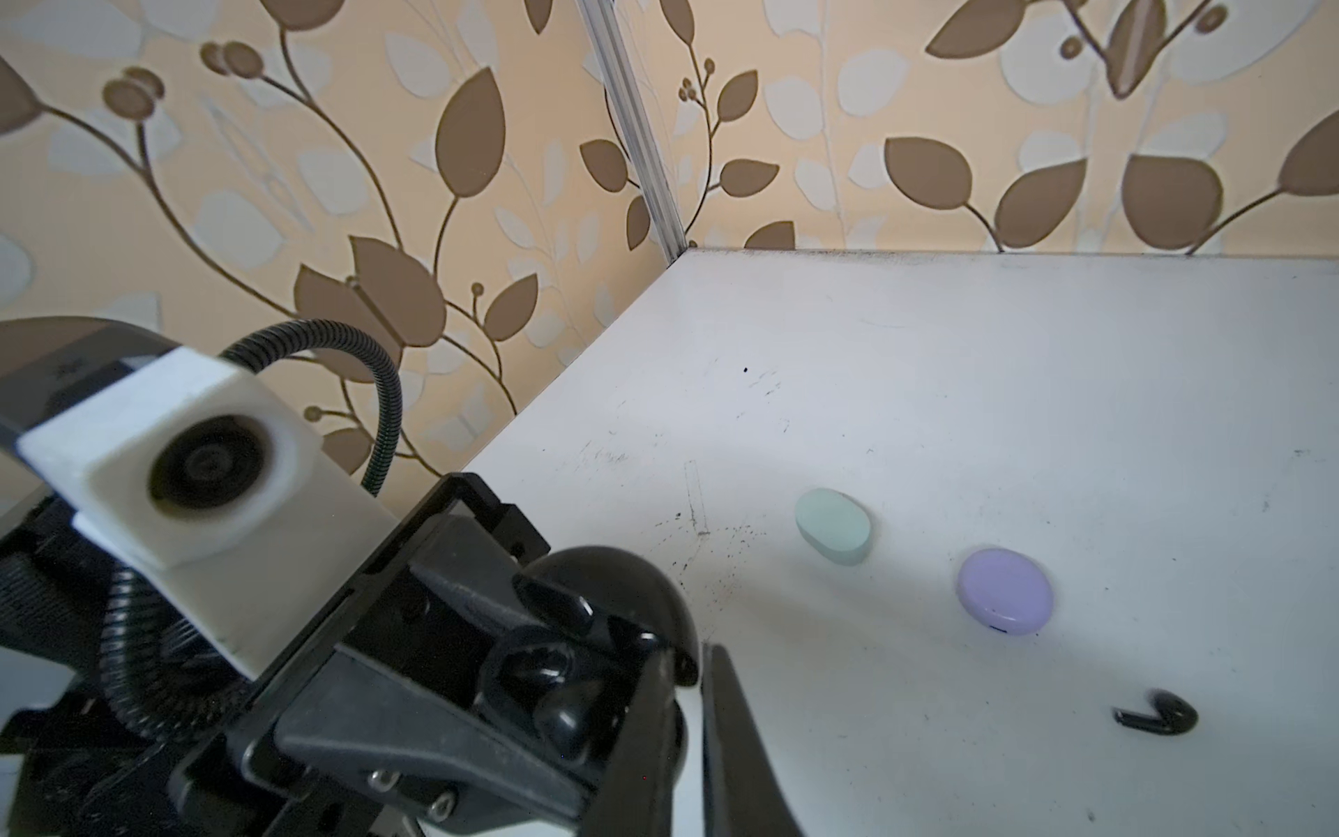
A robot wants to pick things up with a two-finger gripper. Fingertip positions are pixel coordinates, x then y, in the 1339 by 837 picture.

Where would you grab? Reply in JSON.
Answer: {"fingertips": [[941, 573], [1072, 621]]}

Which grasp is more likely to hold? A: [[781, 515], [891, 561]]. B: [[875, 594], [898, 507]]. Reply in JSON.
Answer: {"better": "A", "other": "slips"}

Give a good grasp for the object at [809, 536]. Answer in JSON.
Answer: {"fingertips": [[834, 589], [835, 487]]}

